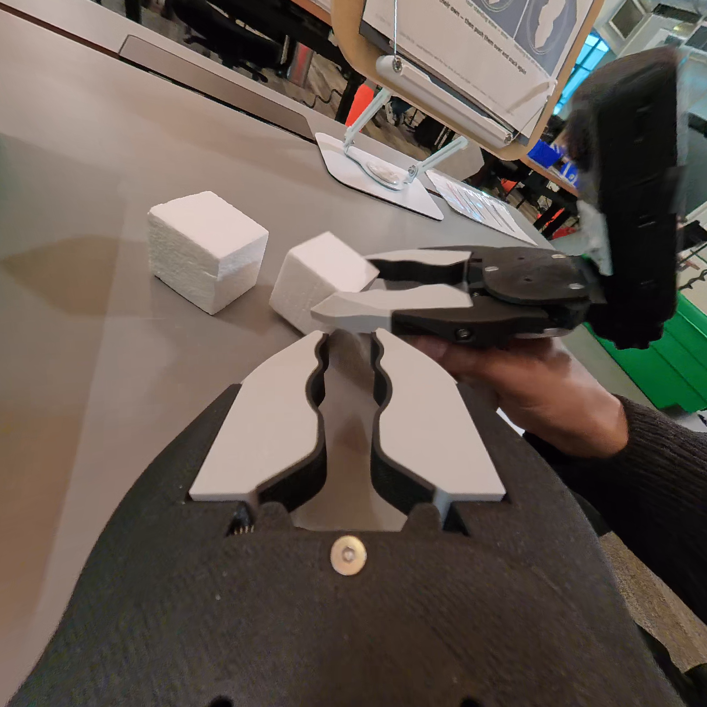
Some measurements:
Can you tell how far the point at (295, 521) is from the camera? 15.0 centimeters
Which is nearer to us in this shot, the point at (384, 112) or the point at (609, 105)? the point at (609, 105)
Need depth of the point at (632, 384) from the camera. 46.2 centimeters
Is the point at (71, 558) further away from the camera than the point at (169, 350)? no
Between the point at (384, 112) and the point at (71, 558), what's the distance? 547.7 centimeters
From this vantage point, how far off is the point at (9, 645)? 9.4 centimeters
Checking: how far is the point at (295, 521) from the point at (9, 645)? 9.8 centimeters
